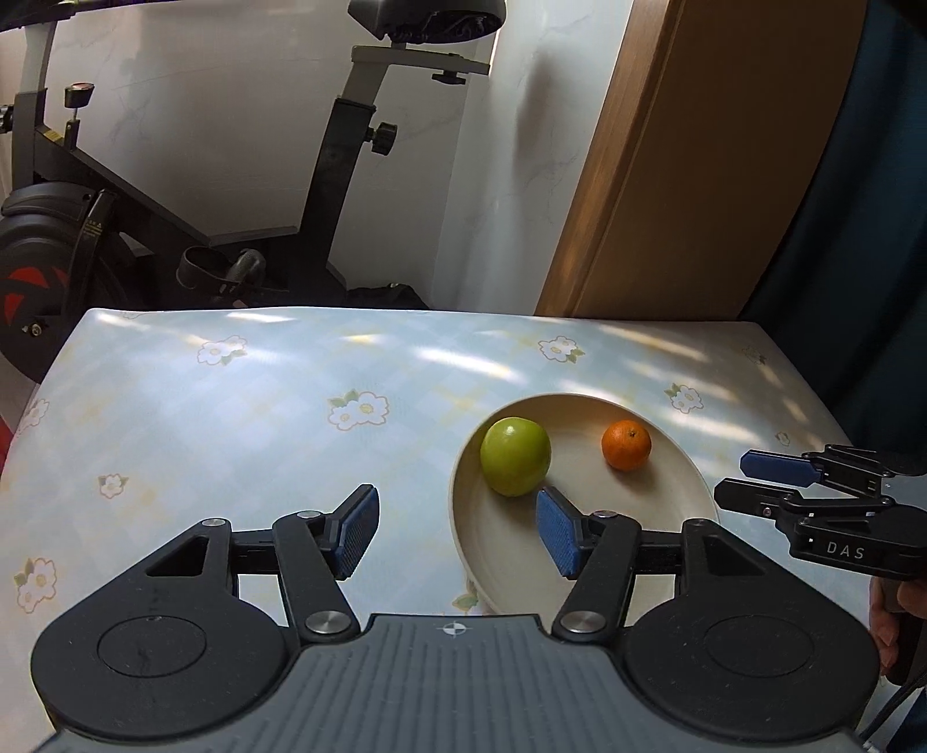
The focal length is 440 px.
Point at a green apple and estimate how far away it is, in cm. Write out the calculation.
Location: (516, 445)
Endpoints: (515, 417), (515, 496)
Span in pixels = 496 - 417 = 79 px
Physical span: about 5.0 cm
Distance from the camera = focal length * physical span / span in pixels = 440 * 5.0 / 79 = 27.8 cm
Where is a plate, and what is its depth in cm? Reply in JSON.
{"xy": [507, 560], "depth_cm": 24.8}
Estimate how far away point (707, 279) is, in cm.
48.4
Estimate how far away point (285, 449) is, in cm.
28.0
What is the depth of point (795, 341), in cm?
52.0
